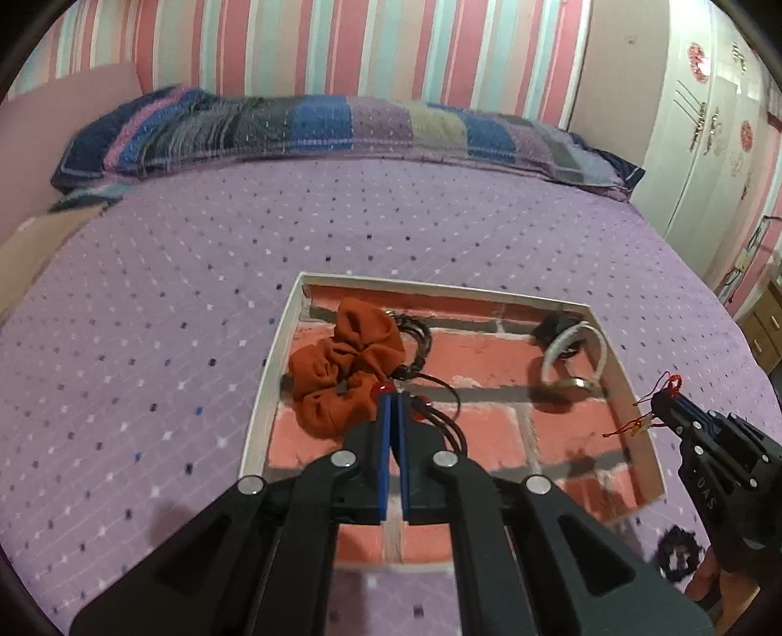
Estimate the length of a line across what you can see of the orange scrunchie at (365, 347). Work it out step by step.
Real size ~ 10.7 cm
Edges: (298, 422), (394, 320)
Apparent size = sqrt((394 - 298)**2 + (422 - 320)**2) = 140 px
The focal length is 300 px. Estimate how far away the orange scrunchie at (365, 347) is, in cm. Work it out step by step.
Depth = focal length * real size / apparent size = 300 * 10.7 / 140 = 22.9 cm
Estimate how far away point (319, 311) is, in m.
0.290
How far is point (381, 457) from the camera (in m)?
0.076
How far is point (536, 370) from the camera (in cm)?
27.0
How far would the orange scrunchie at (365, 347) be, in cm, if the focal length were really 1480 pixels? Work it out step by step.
Depth = focal length * real size / apparent size = 1480 * 10.7 / 140 = 113.1 cm
